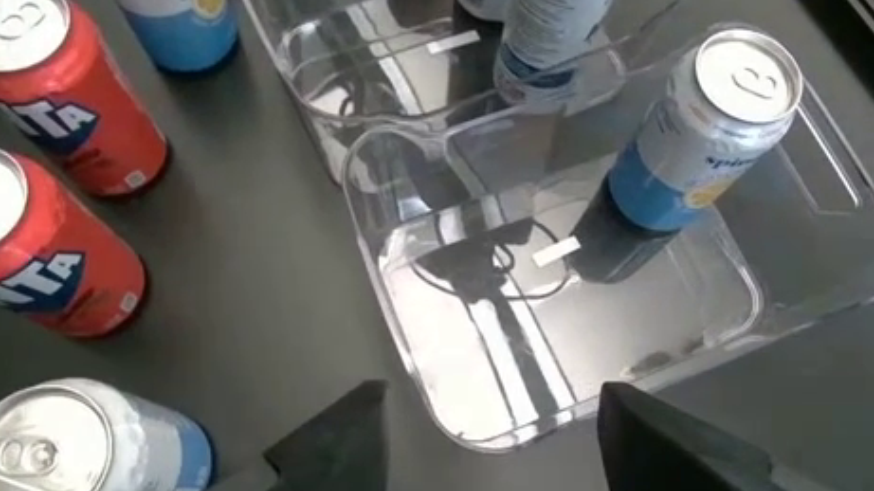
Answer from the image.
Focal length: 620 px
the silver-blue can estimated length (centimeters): 12.9
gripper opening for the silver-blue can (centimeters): 6.2
